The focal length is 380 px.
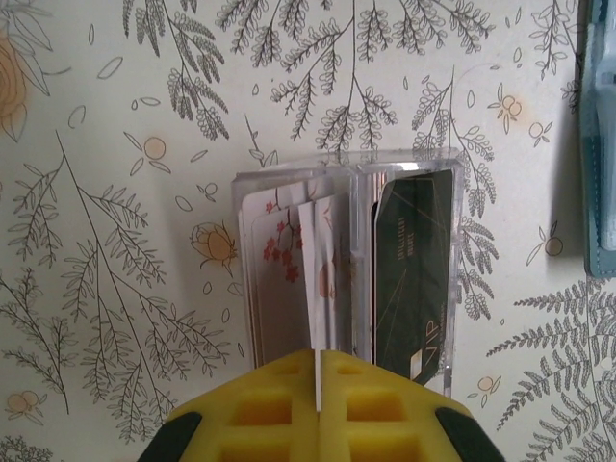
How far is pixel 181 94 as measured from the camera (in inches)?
5.97

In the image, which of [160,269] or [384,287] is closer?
[384,287]

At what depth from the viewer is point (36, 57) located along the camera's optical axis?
5.86 inches

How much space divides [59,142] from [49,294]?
0.07 meters

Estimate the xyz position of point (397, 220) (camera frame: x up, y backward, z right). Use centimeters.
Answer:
(0.3, -12.2, 2.8)

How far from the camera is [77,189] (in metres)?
0.16

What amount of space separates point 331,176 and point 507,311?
0.403 feet

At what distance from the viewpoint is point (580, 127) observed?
151mm

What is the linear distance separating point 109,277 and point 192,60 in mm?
103

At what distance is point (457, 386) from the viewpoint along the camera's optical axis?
18.3 cm

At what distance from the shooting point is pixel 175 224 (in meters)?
0.17

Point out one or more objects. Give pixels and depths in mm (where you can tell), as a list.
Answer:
- dark card (415, 270): 136 mm
- clear tray (404, 161)
- pale card (326, 270)

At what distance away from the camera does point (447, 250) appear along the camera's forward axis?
0.15 meters

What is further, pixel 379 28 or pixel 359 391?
pixel 379 28

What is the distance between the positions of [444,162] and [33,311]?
197mm

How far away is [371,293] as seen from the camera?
0.12 metres

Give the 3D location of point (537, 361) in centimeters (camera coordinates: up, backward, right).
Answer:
(-6.3, -17.9, 10.9)

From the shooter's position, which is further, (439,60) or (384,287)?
(439,60)
